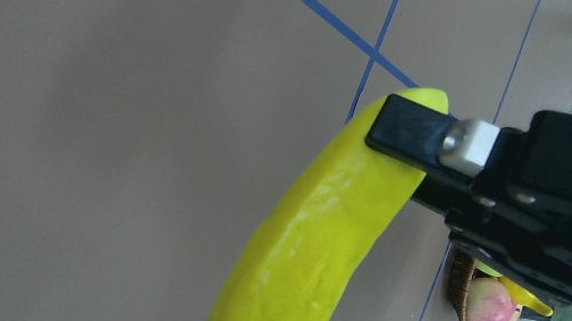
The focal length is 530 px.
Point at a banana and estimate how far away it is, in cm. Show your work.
Position in the image: (284, 288)
Edges: (265, 222), (351, 274)
Apparent size = √((351 - 265)² + (274 - 222)²) = 100 px
True size ≈ 3.7 cm
Depth = focal length · true size / apparent size = 530 · 3.7 / 100 = 19.6 cm
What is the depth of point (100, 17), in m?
0.344
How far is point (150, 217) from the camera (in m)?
0.411
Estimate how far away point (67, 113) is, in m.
0.343
